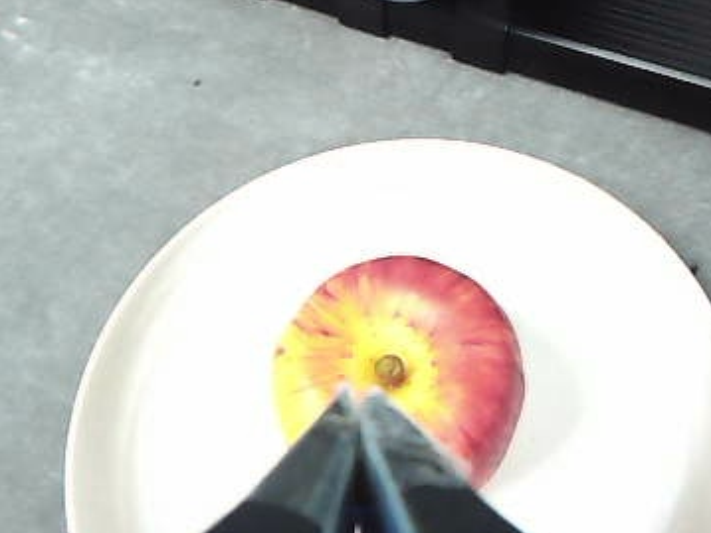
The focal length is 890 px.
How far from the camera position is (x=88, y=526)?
0.27 meters

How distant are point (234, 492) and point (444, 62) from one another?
192 millimetres

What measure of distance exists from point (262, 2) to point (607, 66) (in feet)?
0.52

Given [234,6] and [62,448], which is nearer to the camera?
[62,448]

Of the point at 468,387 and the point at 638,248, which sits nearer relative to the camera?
the point at 468,387

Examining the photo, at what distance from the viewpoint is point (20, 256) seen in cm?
34.9

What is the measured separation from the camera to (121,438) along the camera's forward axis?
0.950 ft

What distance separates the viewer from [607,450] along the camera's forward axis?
269 mm

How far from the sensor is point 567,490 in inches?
10.47

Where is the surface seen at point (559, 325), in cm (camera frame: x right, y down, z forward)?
(6.7, 1.9, 29.3)

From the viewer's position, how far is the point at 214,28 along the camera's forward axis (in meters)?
0.40

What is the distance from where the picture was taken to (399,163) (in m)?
0.32

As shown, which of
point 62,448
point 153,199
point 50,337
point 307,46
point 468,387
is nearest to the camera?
point 468,387

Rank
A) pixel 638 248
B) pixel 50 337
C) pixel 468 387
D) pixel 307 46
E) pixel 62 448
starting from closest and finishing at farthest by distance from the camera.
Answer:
pixel 468 387
pixel 638 248
pixel 62 448
pixel 50 337
pixel 307 46

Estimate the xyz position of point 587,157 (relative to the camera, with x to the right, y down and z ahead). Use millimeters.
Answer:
(87, -41, 333)

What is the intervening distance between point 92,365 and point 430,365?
4.81 inches

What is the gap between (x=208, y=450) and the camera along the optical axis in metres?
0.29

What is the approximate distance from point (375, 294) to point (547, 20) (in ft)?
0.59

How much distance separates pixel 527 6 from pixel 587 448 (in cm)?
18.3

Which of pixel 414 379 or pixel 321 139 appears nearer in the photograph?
pixel 414 379

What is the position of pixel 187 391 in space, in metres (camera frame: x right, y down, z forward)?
(-0.056, 0.042, 0.300)

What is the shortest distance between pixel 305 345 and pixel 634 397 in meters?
0.11

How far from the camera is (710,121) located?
1.059 feet
